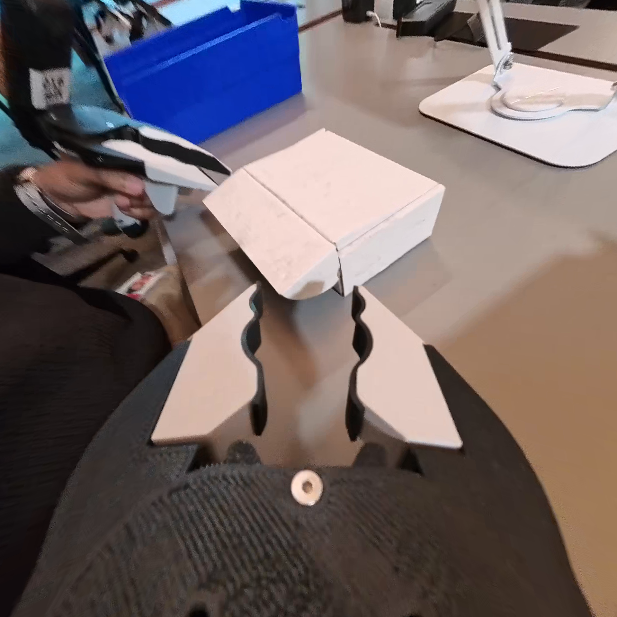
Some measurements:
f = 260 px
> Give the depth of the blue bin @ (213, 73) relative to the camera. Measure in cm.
Its depth is about 37.9 cm.
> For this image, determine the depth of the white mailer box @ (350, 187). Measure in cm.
Approximately 21.1 cm.
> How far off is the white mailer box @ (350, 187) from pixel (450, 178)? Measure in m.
Just about 0.146 m.
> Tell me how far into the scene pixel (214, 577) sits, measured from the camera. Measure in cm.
Roughly 4.0 cm.
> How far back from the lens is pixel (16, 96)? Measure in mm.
It's roughly 224 mm from the lens.
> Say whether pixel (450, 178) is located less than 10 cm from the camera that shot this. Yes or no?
No
